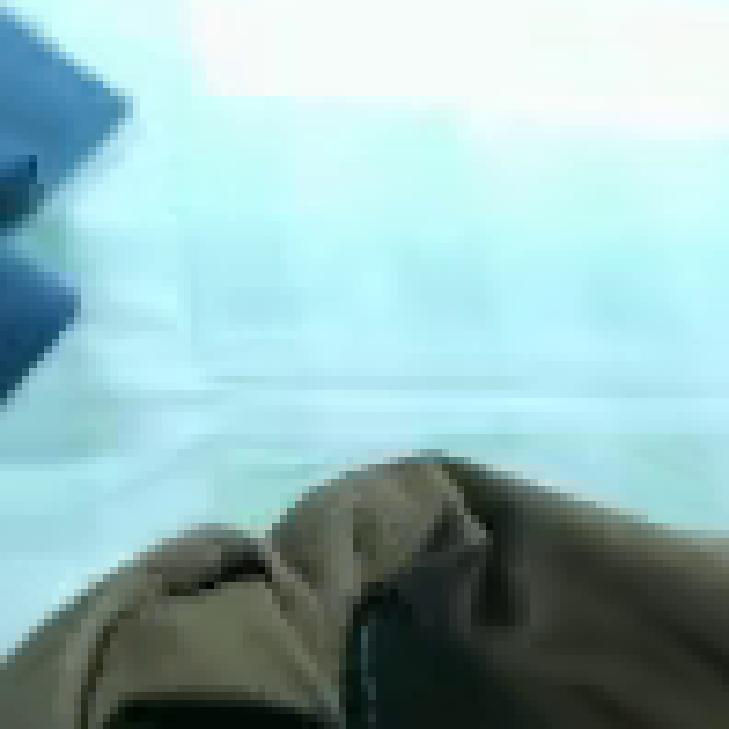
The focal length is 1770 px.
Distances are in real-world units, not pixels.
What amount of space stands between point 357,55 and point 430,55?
3.1cm

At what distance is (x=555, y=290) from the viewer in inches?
24.95

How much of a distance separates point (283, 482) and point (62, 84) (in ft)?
0.468

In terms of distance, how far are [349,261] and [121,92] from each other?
95mm

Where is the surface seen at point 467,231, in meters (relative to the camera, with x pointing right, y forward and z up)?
(0.037, 0.628, 0.047)

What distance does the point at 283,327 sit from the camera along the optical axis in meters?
0.582

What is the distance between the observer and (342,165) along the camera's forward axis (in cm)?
61.8

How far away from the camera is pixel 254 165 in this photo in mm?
603

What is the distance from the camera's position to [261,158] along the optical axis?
0.605 m

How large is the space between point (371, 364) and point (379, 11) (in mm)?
145

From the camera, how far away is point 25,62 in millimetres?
547

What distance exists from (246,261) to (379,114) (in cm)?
8.5

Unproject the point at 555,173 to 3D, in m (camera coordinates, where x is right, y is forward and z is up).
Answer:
(0.071, 0.656, 0.071)

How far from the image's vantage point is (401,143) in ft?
2.074

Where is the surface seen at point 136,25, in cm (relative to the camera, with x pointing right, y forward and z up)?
(-7.8, 60.6, 11.6)

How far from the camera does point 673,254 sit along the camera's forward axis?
2.177 feet

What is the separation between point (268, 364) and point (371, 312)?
45 mm

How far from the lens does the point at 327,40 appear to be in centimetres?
63.8
